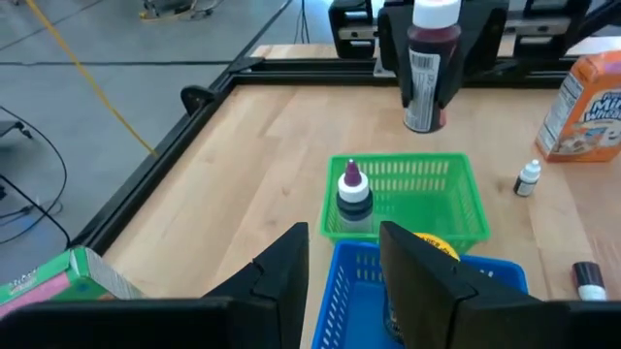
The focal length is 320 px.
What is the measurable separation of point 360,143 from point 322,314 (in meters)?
0.273

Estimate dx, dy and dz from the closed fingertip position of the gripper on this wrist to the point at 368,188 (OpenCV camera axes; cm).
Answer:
(3.8, -1.0, 16.6)

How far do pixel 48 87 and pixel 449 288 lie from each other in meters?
3.818

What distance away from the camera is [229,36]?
3085 millimetres

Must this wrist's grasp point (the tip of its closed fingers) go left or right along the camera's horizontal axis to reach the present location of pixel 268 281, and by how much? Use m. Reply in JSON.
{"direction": "left", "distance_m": 0.019}

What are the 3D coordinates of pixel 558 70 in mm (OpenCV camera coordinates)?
(382, -167, 484)

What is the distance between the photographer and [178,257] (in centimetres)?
37.0

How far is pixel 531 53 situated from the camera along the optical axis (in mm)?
244

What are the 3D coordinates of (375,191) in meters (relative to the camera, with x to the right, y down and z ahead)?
(0.076, 0.017, 0.381)

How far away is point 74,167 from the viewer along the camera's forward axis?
1.951 meters

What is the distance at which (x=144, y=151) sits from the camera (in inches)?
77.04

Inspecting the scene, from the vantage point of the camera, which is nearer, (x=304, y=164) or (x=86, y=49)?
(x=304, y=164)

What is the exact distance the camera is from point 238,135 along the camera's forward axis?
51.8cm

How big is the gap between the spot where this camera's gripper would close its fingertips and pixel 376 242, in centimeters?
18.6

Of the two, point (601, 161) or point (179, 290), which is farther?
point (601, 161)

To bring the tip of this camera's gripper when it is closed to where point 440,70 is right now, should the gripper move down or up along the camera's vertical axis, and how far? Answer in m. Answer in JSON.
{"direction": "up", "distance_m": 0.089}

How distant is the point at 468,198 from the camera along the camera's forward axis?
0.310 m

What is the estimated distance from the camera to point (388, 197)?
0.378 m

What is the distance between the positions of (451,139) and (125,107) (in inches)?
102.13

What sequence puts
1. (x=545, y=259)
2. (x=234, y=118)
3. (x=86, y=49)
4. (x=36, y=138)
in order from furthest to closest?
1. (x=86, y=49)
2. (x=36, y=138)
3. (x=234, y=118)
4. (x=545, y=259)

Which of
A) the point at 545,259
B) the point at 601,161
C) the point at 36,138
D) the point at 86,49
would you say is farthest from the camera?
the point at 86,49

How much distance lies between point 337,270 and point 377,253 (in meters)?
0.040

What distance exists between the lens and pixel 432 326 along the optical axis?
69 mm

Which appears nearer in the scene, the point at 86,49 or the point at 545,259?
the point at 545,259

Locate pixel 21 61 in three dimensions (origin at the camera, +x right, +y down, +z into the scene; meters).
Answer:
(-3.207, -1.280, 3.431)

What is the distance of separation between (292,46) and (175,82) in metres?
2.182

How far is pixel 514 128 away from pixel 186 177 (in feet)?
1.558
